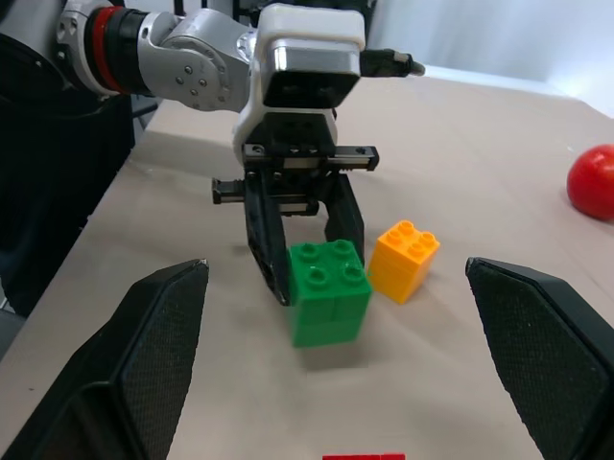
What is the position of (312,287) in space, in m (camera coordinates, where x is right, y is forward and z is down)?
(0.004, 0.171, 0.027)

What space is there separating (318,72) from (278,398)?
0.497 feet

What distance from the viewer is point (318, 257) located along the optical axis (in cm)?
18.4

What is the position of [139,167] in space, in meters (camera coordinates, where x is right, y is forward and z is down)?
(-0.144, 0.336, -0.055)

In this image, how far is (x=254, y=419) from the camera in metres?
0.17

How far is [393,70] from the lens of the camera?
227 mm

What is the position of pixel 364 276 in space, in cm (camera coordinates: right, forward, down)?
(2.9, 17.9, 2.2)

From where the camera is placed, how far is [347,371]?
0.652 ft

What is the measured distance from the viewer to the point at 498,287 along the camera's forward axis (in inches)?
3.40

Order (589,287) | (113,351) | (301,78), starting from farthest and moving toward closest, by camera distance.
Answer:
(589,287), (301,78), (113,351)

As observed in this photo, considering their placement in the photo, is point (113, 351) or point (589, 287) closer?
point (113, 351)

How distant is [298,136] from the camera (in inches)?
8.38

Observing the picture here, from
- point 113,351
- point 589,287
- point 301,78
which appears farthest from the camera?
point 589,287

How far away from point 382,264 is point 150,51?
20.2 centimetres

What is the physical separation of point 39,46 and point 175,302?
0.26 metres

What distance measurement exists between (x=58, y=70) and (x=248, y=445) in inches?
10.59

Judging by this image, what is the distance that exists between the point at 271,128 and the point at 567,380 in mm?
176

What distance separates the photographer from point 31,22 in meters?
0.24

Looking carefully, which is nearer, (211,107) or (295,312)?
(295,312)

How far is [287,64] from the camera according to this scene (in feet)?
0.52

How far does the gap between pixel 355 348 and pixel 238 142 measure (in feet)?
0.45

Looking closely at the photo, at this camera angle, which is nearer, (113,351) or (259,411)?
(113,351)

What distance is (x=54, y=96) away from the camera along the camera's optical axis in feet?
0.97
